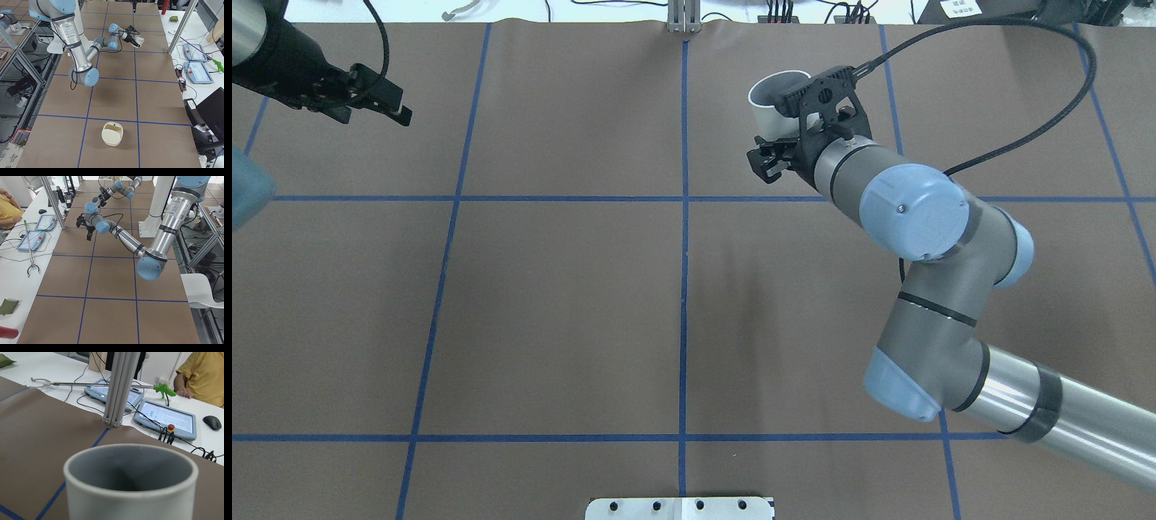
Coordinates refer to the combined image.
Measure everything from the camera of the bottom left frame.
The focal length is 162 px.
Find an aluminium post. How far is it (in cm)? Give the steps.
Location: (117, 391)
Opposite edges: (109, 384), (129, 389)
Size in pixels = √((129 − 109)² + (389 − 384)²) = 21 px
True size ≈ 6.3 cm
Distance = focal length × true size / size in pixels = 162 × 6.3 / 21 = 48.6 cm
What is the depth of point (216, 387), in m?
1.192
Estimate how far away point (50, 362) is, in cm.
117.4
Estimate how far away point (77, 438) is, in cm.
50.8
